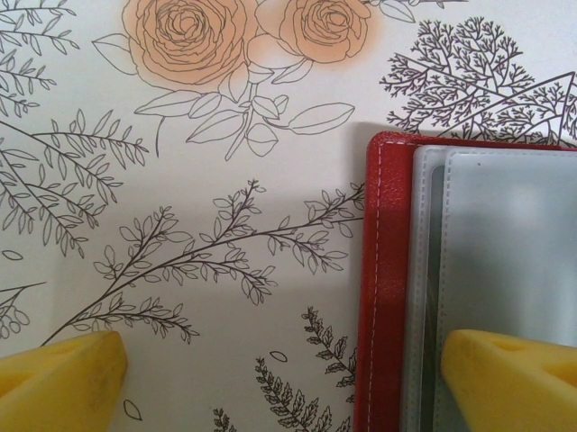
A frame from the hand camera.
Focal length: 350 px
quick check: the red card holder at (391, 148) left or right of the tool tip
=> Relative to my fingers, the red card holder at (391, 148) is on my right.
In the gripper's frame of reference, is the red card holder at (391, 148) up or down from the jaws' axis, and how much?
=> In the tool frame, the up-or-down offset from the tool line to the red card holder at (391, 148) is 0.046 meters up.
